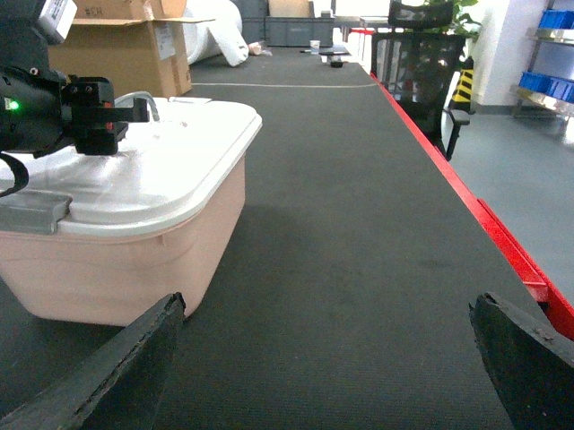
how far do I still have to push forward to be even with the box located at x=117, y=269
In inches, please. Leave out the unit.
6.6

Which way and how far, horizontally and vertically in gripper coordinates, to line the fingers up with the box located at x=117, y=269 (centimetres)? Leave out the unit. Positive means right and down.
(-16.1, 11.7)

